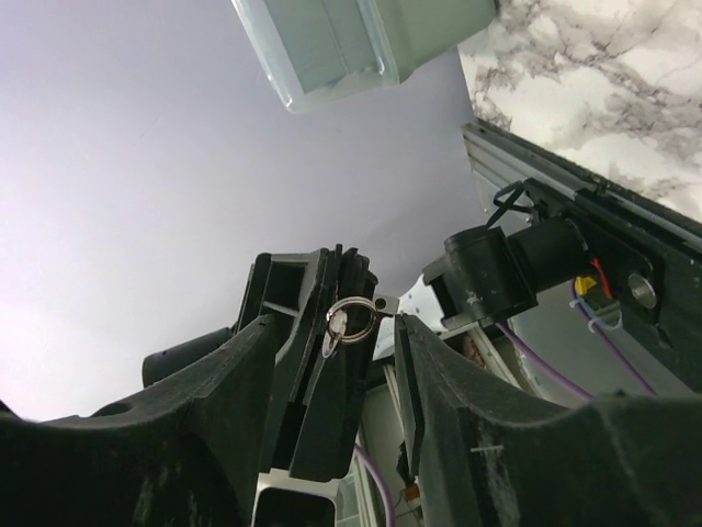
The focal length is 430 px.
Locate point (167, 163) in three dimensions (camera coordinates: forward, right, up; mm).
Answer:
(601, -263, 146)

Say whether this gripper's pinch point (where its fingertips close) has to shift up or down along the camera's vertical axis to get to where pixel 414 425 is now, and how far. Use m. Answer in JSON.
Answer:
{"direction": "down", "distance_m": 0.020}

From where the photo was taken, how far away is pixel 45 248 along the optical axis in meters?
0.636

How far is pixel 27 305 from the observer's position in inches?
26.66

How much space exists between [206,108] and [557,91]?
43.4 cm

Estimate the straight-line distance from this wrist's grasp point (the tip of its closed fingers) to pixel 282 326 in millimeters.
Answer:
60

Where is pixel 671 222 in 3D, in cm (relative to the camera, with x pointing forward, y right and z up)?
(29.0, 21.6, 3.0)

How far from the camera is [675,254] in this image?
0.293 m

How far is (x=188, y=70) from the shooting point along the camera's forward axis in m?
0.549

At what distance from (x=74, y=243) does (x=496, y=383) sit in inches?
28.17

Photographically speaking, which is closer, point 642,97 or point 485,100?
point 642,97

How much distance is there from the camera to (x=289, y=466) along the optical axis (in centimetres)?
20.7

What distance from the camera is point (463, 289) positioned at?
376 millimetres

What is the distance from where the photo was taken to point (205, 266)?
68.9cm

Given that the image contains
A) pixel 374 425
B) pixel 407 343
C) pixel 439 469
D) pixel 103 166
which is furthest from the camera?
pixel 374 425

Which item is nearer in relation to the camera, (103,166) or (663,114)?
(663,114)

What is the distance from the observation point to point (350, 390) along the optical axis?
0.696ft

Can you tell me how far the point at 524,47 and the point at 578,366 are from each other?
0.410 meters

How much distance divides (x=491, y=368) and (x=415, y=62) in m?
2.435

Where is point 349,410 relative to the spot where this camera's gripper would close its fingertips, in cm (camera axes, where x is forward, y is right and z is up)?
(6.3, 0.3, -5.1)

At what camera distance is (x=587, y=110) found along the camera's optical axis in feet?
1.055

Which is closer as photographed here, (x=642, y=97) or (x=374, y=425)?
(x=642, y=97)

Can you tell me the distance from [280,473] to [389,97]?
0.521 m

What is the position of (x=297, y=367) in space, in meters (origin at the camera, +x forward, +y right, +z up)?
(0.170, -0.022, -0.040)

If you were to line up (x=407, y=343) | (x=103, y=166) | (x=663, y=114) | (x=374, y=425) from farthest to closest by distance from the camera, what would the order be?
(x=374, y=425) > (x=103, y=166) > (x=663, y=114) > (x=407, y=343)

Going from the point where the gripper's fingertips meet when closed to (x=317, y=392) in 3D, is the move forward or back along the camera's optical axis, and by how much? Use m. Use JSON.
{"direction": "forward", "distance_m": 0.031}

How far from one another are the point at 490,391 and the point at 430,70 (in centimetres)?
59.4
